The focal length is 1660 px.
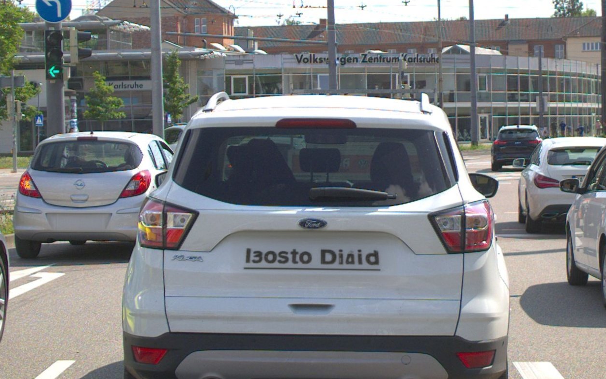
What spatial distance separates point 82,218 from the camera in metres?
18.4

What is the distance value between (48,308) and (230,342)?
23.4 ft

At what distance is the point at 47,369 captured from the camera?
34.5 feet

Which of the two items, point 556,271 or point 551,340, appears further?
point 556,271

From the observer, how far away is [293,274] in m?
7.09

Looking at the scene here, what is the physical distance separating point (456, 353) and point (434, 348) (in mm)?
112

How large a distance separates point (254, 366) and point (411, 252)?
815 millimetres

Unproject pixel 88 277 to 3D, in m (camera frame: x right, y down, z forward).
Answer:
(-2.16, 0.88, 16.81)

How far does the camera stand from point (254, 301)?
7055 mm

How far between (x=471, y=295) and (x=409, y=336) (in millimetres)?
319

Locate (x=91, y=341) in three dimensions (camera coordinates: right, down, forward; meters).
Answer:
(-1.49, 1.07, 11.79)

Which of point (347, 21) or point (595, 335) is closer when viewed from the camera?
point (595, 335)

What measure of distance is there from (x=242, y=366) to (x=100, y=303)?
7.46 m

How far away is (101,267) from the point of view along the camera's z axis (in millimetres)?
18196

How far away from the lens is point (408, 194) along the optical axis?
277 inches

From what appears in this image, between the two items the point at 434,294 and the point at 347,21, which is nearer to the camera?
the point at 434,294

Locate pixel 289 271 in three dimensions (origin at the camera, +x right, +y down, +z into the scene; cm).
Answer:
(-6, 34, 704)

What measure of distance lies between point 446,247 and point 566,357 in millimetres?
4356

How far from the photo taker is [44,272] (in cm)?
1730

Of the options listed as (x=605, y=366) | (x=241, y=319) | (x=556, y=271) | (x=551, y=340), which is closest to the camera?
(x=241, y=319)

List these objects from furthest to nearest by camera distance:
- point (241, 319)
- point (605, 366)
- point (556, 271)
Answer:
point (556, 271)
point (605, 366)
point (241, 319)

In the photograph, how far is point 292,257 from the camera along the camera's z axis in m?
7.19

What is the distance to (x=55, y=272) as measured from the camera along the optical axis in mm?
17289
